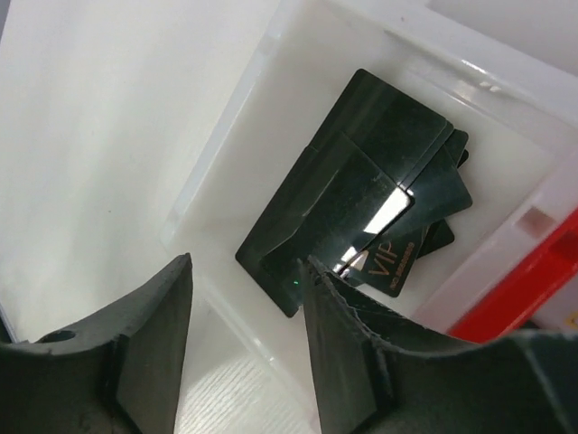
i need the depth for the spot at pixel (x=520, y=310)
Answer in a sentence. From the viewpoint of this photo, the spot at pixel (x=520, y=310) is 0.117m away.
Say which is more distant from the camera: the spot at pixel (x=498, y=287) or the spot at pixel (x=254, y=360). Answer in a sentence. From the camera's viewpoint, the farther of the spot at pixel (x=498, y=287) and the spot at pixel (x=254, y=360) is the spot at pixel (x=254, y=360).
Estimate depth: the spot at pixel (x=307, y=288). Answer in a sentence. The scene depth at the spot at pixel (x=307, y=288) is 0.134m.
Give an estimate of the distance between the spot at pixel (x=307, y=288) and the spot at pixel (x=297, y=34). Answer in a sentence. The estimated distance from the spot at pixel (x=297, y=34) to the spot at pixel (x=307, y=288) is 0.104m.
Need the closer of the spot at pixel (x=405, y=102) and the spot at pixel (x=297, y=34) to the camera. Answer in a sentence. Of the spot at pixel (x=405, y=102) and the spot at pixel (x=297, y=34), the one in front from the camera's view is the spot at pixel (x=297, y=34).
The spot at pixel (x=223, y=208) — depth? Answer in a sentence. The spot at pixel (x=223, y=208) is at a depth of 0.202m.
